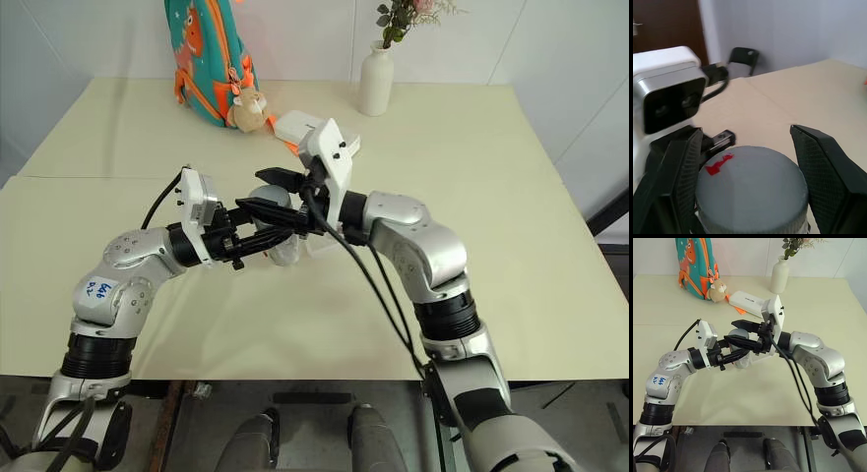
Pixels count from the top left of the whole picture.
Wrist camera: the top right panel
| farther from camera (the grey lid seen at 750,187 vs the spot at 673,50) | the spot at 673,50 |
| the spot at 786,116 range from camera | 44 cm |
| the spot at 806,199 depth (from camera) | 8 cm |
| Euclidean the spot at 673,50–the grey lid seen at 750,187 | 9 cm |
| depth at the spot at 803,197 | 8 cm |
